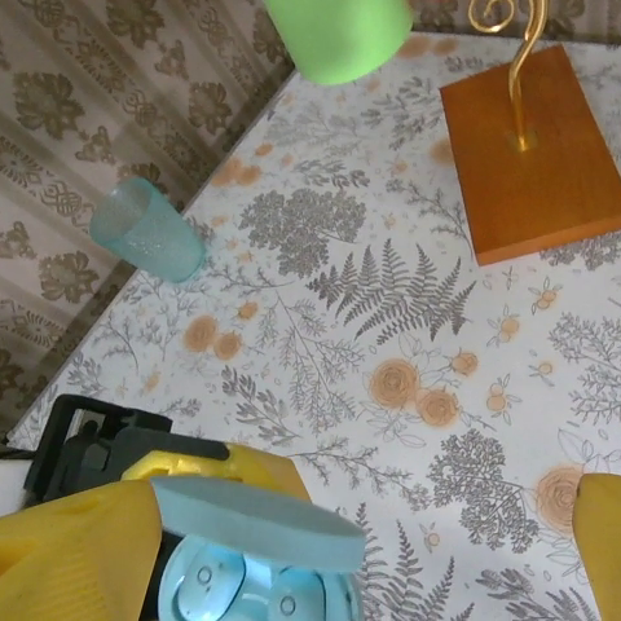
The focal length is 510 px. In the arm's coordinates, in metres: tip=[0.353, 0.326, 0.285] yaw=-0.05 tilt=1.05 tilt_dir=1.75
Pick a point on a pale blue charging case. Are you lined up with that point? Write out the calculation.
Pale blue charging case: pixel (263, 555)
Going straight down, the gripper lands at: (530, 587)
Offset right in the image ≈ -0.027 m
Offset up in the image ≈ -0.006 m, after correcting for the viewing angle (in raw pixels, the point is above the landing spot)
Image right, in the arm's axes = (cos(yaw), sin(yaw)) = (cos(-0.05), sin(-0.05)) = (0.999, -0.050)
Image up, in the arm's axes = (-sin(yaw), cos(yaw)) = (0.050, 0.999)
Move = offset right · image right + offset up · image up = -0.027 · (0.999, -0.050) + (-0.006) · (0.050, 0.999) = (-0.027, -0.005) m
Goal = tip + move = (0.353, 0.326) + (-0.027, -0.005) = (0.326, 0.321) m
Distance to move = √((-0.027)² + (-0.005)²) = 0.027 m
Lined up (within 0.02 m)? 0.027 ≥ 0.02, so no
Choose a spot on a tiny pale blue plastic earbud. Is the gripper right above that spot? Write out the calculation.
Tiny pale blue plastic earbud: pixel (298, 594)
Going straight down, the gripper lands at: (530, 587)
Offset right in the image ≈ -0.035 m
Offset up in the image ≈ -0.012 m
Image right, in the arm's axes = (cos(yaw), sin(yaw)) = (cos(-0.05), sin(-0.05)) = (0.999, -0.050)
Image up, in the arm's axes = (-sin(yaw), cos(yaw)) = (0.050, 0.999)
Move = offset right · image right + offset up · image up = -0.035 · (0.999, -0.050) + (-0.012) · (0.050, 0.999) = (-0.036, -0.010) m
Goal = tip + move = (0.353, 0.326) + (-0.036, -0.010) = (0.317, 0.316) m
Distance to move = √((-0.036)² + (-0.010)²) = 0.037 m
Lined up (within 0.02 m)? 0.037 ≥ 0.02, so no
